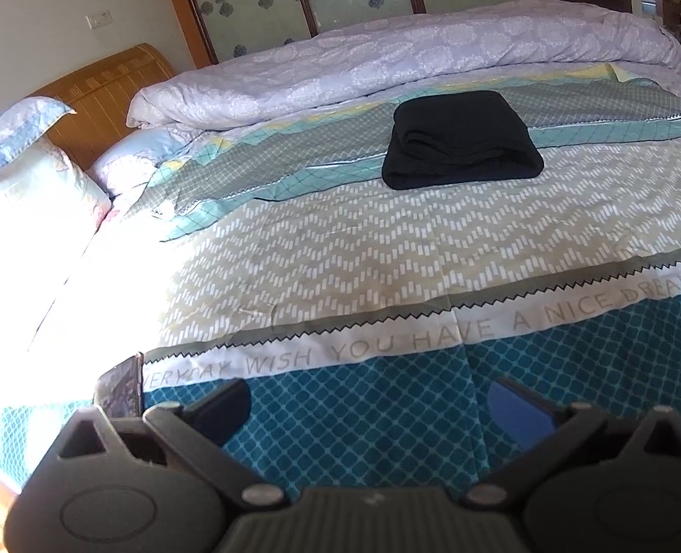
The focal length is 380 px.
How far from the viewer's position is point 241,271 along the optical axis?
46.2cm

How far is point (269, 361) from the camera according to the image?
333 mm

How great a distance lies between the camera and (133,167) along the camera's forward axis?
0.897m

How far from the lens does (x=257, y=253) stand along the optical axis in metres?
0.485

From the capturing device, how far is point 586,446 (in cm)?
6.8

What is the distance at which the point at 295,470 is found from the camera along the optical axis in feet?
0.788

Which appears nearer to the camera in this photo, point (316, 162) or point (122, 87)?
point (316, 162)

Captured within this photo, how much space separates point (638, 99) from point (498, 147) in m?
0.511

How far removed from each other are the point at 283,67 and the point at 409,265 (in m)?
1.089

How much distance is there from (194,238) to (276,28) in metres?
1.905

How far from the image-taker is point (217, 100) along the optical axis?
1.046 meters

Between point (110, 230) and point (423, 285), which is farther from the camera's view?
point (110, 230)

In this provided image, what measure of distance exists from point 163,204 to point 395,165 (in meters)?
0.484

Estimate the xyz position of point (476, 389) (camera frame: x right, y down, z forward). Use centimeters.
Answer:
(9.7, 8.1, 25.3)

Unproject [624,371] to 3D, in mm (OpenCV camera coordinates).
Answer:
(208, 69, 216)

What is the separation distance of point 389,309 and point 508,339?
0.111m

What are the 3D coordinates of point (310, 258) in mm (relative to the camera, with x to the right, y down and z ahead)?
(-35, -22, 447)

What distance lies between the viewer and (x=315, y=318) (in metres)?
0.361

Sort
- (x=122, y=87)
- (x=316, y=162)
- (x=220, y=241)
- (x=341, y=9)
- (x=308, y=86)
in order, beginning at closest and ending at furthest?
1. (x=220, y=241)
2. (x=316, y=162)
3. (x=308, y=86)
4. (x=122, y=87)
5. (x=341, y=9)

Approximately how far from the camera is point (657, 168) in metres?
0.393

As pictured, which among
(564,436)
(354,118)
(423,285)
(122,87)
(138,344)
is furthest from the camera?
(122,87)

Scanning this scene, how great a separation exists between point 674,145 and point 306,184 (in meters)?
0.633

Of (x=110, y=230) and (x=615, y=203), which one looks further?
(x=110, y=230)
